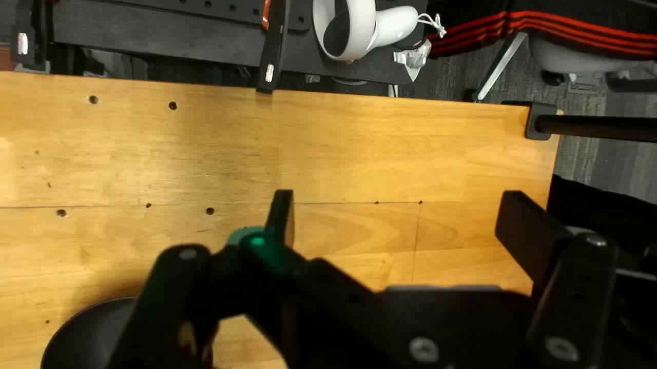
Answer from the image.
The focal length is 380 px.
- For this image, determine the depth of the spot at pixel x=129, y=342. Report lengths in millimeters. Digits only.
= 76
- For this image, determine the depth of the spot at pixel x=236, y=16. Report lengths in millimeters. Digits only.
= 447
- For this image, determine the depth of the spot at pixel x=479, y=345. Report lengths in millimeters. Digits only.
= 78
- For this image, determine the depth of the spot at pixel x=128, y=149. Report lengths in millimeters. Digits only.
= 436
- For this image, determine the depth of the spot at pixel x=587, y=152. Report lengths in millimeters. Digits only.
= 1617
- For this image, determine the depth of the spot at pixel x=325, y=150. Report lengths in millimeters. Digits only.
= 494
